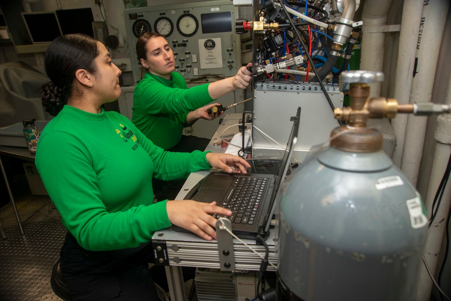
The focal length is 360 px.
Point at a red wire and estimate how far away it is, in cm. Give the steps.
Location: (309, 52)
Edge pixels: (307, 81), (309, 25)
Size in pixels = sqrt((309 - 307)**2 + (81 - 25)**2) = 56 px
Real size ~ 21.4 cm
Distance = focal length * real size / size in pixels = 360 * 21.4 / 56 = 137.6 cm
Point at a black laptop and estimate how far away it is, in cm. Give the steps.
Location: (246, 193)
Edge pixels: (180, 231), (298, 129)
Size in pixels = sqrt((298 - 180)**2 + (231 - 129)**2) = 156 px
Real size ~ 46.6 cm
Distance = focal length * real size / size in pixels = 360 * 46.6 / 156 = 107.5 cm
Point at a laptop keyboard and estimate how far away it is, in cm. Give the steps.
Location: (245, 199)
Edge pixels: (234, 223), (256, 177)
Size in pixels = sqrt((256 - 234)**2 + (223 - 177)**2) = 51 px
Real size ~ 15.0 cm
Distance = focal length * real size / size in pixels = 360 * 15.0 / 51 = 105.9 cm
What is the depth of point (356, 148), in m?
0.638
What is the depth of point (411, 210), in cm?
62.8
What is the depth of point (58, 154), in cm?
102.9
